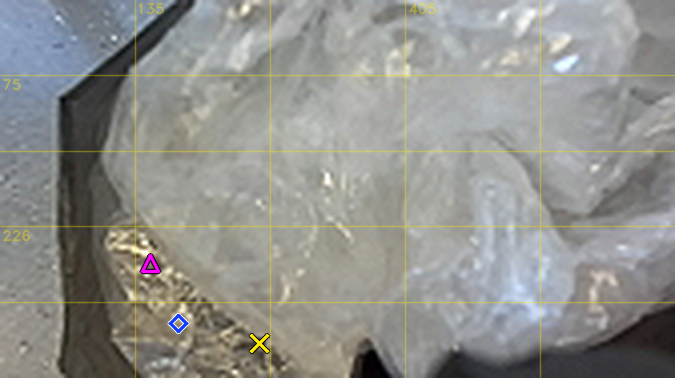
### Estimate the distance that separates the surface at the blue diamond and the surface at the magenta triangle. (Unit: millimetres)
28 mm

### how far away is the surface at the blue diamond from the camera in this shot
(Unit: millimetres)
146 mm

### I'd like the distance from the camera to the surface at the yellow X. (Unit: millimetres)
140 mm

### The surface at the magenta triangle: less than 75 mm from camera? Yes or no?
no

